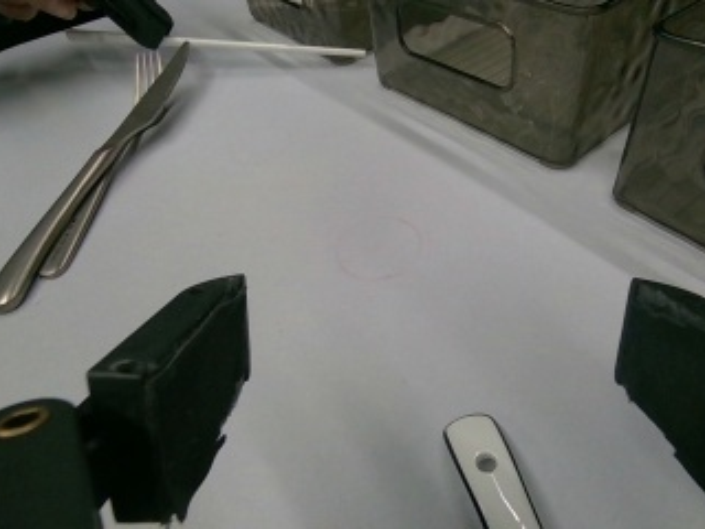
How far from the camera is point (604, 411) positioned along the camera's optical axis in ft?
0.490

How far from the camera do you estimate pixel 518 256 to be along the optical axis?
0.199 meters

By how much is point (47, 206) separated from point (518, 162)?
0.880 ft

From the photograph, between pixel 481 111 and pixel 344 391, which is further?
pixel 481 111

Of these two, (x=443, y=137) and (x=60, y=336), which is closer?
(x=60, y=336)

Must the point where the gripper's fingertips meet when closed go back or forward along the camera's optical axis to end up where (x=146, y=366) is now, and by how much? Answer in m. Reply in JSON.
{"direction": "back", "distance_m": 0.048}

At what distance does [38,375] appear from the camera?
0.205m

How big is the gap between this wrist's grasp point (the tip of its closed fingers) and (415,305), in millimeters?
82

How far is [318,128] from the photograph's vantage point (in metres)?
0.294

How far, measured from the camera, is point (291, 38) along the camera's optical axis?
0.388 meters

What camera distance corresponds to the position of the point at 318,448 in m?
0.161

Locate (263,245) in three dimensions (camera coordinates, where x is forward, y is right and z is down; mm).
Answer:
(233, -42, -9)

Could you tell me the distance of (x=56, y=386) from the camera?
0.199 meters

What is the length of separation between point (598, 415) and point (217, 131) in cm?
27.0

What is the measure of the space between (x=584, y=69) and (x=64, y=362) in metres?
0.250

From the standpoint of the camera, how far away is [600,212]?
8.12 inches

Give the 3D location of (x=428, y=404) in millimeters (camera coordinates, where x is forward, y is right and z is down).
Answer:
(163, 26, 48)

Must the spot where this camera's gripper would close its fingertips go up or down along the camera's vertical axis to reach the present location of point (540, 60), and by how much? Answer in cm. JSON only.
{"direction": "up", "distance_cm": 9.5}

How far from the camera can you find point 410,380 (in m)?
0.170

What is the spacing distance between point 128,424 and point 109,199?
252 mm

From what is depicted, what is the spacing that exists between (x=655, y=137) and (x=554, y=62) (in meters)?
0.053

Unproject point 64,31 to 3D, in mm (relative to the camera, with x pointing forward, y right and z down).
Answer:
(486, -280, -228)

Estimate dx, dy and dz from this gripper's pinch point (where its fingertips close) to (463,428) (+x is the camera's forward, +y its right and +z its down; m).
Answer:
(0.038, 0.019, 0.045)

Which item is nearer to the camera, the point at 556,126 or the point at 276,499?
the point at 276,499

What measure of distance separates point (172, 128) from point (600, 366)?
0.293 metres

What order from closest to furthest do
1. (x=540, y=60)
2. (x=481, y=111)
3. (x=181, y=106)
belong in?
(x=540, y=60), (x=481, y=111), (x=181, y=106)

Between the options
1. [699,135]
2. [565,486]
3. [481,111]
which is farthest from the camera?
[481,111]
